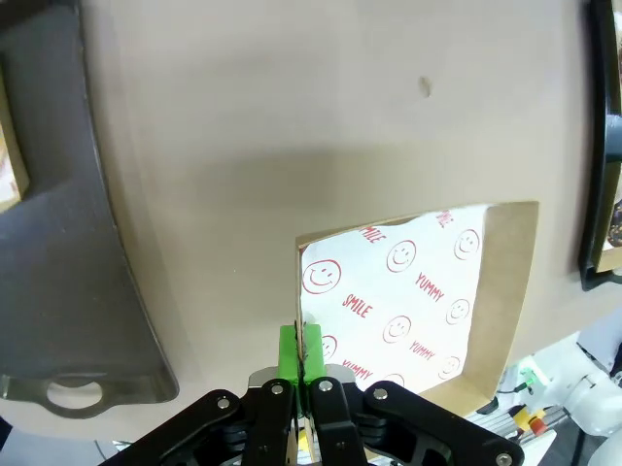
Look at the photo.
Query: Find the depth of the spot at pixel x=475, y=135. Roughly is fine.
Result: 280 millimeters
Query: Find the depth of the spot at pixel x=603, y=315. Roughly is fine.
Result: 434 millimeters
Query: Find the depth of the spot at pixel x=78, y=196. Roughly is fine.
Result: 238 millimeters
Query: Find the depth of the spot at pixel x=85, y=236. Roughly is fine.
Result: 251 millimeters
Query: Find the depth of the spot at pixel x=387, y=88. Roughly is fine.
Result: 254 millimeters
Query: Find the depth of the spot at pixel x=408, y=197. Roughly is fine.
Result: 293 millimeters
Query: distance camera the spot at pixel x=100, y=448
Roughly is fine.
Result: 531 millimeters
